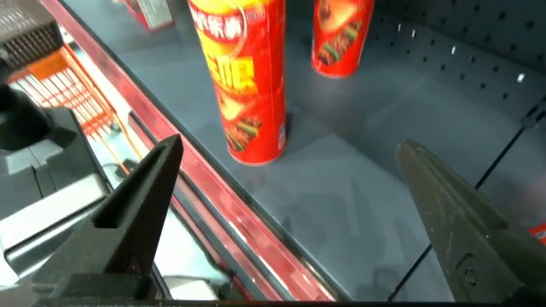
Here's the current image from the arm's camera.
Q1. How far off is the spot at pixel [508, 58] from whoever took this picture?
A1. It's 32.1 cm away.

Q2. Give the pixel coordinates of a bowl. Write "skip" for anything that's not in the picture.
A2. skip

